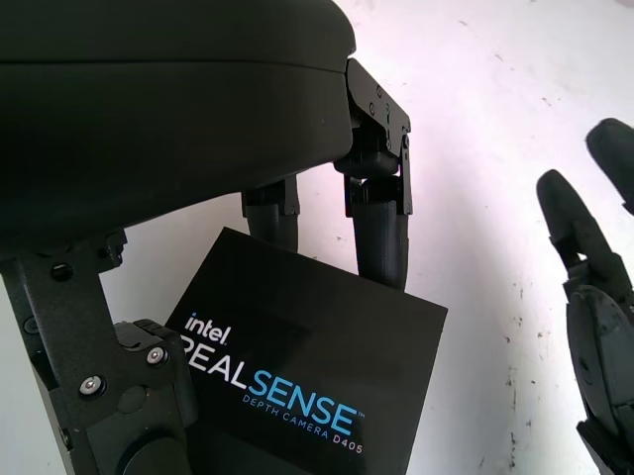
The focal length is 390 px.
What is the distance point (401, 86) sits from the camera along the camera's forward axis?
33.2 centimetres

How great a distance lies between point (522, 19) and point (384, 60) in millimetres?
179

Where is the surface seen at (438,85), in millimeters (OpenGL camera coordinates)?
(108, 131, -342)

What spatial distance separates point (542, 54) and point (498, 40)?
0.049 m

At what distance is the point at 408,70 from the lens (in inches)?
13.35

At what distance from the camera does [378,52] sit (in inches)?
13.30

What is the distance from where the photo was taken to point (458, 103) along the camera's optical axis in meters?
0.340

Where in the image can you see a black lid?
(317, 387)

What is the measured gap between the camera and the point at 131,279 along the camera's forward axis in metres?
0.226

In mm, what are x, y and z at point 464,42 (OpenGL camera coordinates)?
(141, 183, -367)

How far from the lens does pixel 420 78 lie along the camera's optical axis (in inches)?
13.36

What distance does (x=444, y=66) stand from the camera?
0.350 metres

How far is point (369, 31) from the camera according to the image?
34.3 centimetres
